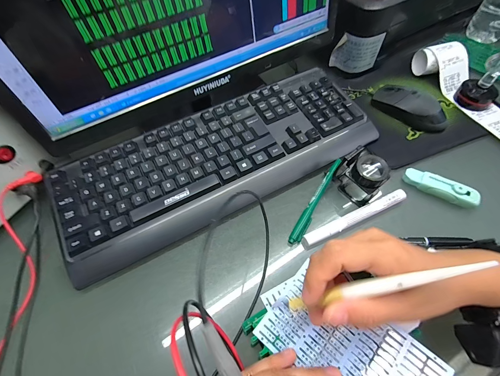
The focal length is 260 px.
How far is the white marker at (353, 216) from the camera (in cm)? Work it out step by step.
Opposite edges: (302, 244), (405, 193)
Actual size across the view ≈ 14.3 cm
Size in pixels = √((405 - 302)² + (244 - 193)²) = 115 px
Depth = focal length × actual size / size in pixels = 260 × 14.3 / 115 = 32.3 cm
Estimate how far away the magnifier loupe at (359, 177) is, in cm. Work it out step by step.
Opposite edges: (380, 157), (352, 203)
Actual size across the view ≈ 6.9 cm
Size in pixels = √((380 - 352)² + (203 - 157)²) = 54 px
Depth = focal length × actual size / size in pixels = 260 × 6.9 / 54 = 33.2 cm
